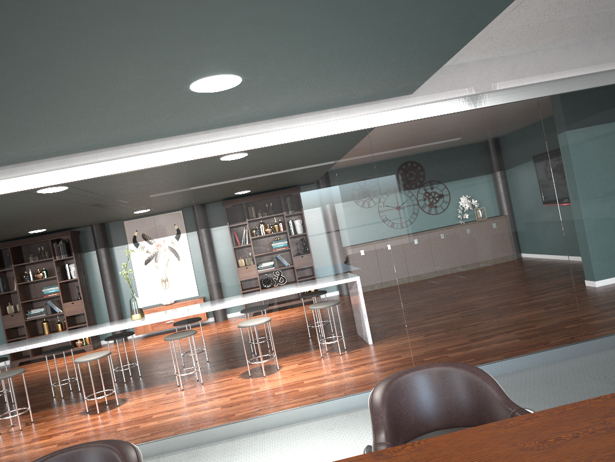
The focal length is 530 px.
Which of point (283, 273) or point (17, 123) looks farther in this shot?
point (283, 273)

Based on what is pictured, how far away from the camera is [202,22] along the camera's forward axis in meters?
1.81

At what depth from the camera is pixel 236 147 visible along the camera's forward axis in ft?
11.8

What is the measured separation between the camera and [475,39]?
3.19 meters

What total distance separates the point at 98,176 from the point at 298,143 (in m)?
1.35

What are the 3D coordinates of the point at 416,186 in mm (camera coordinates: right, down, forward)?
(765, -314, 3738)

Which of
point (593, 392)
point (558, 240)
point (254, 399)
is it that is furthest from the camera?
point (558, 240)

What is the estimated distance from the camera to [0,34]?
1.61 metres

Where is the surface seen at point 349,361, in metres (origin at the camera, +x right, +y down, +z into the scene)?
(0.29, 0.90, 3.67)

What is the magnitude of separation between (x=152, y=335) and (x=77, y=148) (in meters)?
6.26

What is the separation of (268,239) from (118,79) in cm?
166

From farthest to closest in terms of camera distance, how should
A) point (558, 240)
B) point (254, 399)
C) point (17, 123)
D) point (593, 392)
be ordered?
point (558, 240)
point (254, 399)
point (593, 392)
point (17, 123)

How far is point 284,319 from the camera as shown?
3.63 meters

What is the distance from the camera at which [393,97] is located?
3635 millimetres

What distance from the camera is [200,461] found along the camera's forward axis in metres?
3.29

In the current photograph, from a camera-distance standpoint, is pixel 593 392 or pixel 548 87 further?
pixel 548 87

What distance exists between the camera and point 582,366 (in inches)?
142

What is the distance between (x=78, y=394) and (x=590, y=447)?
18.7 feet

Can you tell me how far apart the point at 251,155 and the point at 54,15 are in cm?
210

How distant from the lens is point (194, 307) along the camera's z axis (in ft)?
11.8

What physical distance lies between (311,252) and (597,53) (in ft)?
8.14

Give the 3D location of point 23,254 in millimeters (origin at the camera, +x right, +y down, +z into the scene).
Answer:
(-4783, 400, 8977)

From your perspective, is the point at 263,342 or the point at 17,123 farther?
the point at 263,342
